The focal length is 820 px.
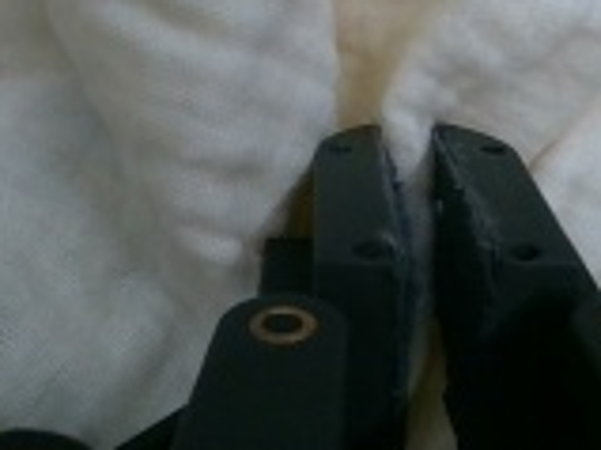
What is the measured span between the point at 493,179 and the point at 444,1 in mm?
21

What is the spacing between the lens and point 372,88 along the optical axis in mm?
91

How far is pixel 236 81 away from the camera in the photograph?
84mm

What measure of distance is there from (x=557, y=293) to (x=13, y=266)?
59 mm

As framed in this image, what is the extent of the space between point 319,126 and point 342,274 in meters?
0.023

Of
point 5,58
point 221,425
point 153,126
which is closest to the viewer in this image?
point 221,425

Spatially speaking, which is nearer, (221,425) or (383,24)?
(221,425)

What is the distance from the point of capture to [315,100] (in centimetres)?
8.7

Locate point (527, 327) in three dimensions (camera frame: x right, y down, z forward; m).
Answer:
(0.020, 0.009, 0.071)

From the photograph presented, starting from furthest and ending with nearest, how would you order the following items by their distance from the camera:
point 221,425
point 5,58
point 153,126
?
point 5,58 > point 153,126 > point 221,425

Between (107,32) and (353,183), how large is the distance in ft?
0.102

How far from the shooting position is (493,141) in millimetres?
85

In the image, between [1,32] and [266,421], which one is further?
[1,32]

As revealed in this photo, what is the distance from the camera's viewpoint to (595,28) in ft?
0.287

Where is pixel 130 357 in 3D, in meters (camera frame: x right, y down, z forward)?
(-0.019, 0.014, 0.093)

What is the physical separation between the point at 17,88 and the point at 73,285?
1.10 inches

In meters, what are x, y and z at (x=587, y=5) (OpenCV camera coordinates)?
(0.032, -0.024, 0.087)

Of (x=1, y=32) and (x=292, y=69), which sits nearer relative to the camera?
(x=292, y=69)

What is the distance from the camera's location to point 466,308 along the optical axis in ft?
0.248

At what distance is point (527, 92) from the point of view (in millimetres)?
91

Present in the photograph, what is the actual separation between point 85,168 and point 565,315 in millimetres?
57

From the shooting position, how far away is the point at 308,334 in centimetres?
6.4

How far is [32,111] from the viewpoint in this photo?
0.330 ft
